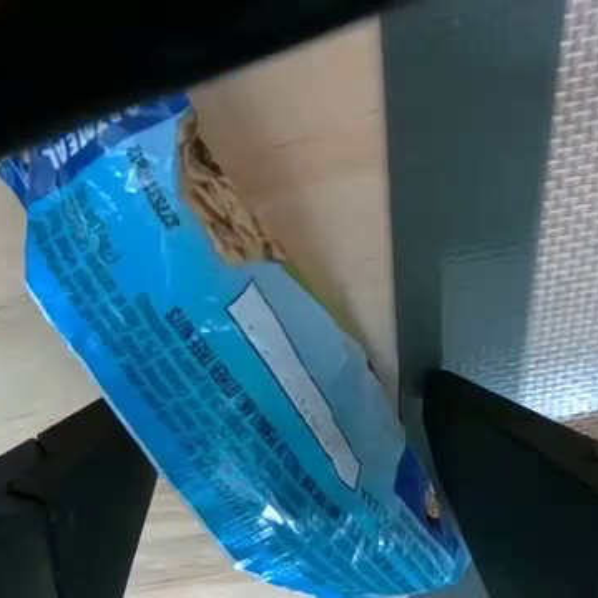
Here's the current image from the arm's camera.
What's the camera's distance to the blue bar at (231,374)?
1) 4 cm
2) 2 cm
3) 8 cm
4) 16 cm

3) 8 cm

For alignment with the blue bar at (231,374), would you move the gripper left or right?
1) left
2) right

1) left

